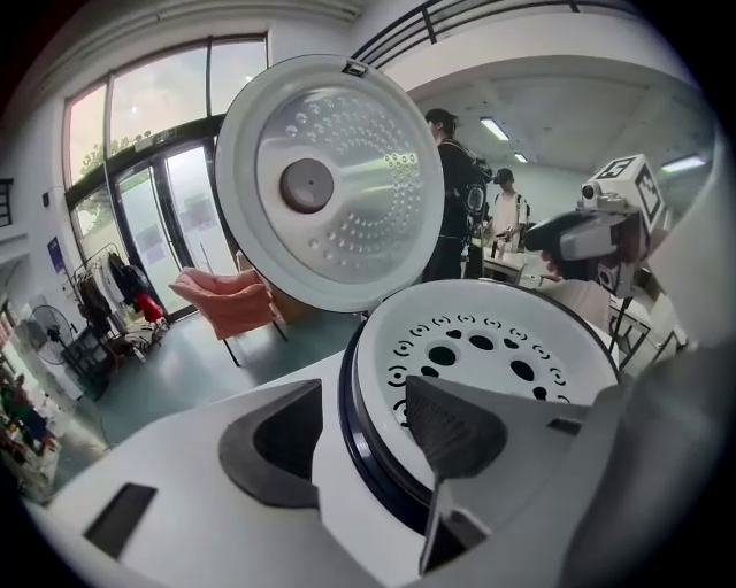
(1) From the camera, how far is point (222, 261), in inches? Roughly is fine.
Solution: about 86 in
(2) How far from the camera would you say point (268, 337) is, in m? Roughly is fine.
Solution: about 1.60 m
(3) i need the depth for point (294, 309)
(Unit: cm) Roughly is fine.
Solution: about 179 cm
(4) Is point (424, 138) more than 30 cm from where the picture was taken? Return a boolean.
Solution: false
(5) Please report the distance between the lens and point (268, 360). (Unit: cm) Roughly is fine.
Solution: about 135 cm
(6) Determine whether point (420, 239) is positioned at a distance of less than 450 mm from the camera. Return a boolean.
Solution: true
